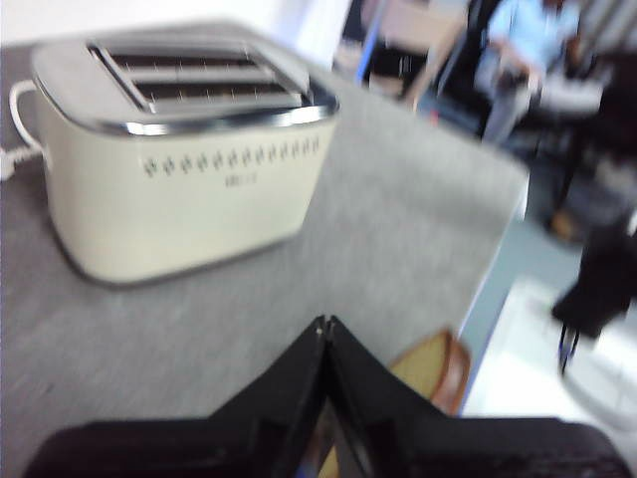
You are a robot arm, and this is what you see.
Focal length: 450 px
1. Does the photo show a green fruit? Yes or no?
No.
2. I'm trying to tell which is farther from the camera, the spot at (437, 211) or the spot at (406, 282). Use a full sentence.
In this photo, of the spot at (437, 211) and the spot at (406, 282), the more distant one is the spot at (437, 211).
3. Give a pixel on the toaster, and its distance along the optical axis in millimeters.
(190, 169), 352mm
